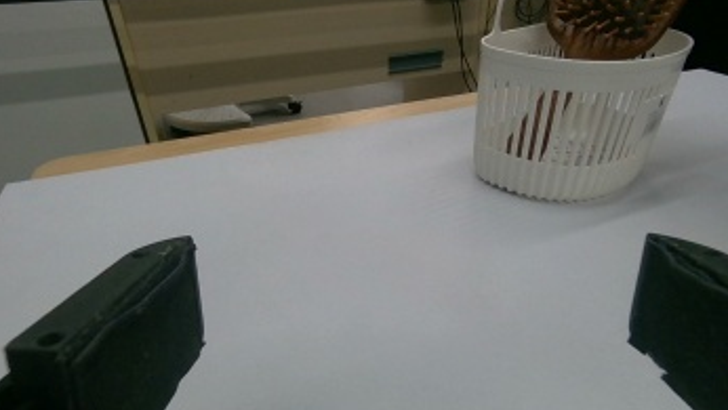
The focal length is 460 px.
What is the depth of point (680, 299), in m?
0.075
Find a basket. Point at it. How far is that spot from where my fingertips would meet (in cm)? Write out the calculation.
Where the fingertips would meet: at (405, 255), depth: about 11.4 cm
Basket: at (577, 120), depth: about 28.7 cm
Forward = object depth - fingertip depth = 28.7 - 11.4 = 17.3 cm
Right of the fingertips: about 12.3 cm
Down from the fingertips: about -7.3 cm
Distance = sqrt(forward^2 + right^2 + down^2) = sqrt(17.3^2 + 12.3^2 + (-7.3)^2) = 22.4 cm
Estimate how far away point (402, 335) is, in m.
0.226
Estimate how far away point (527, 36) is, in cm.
36.1
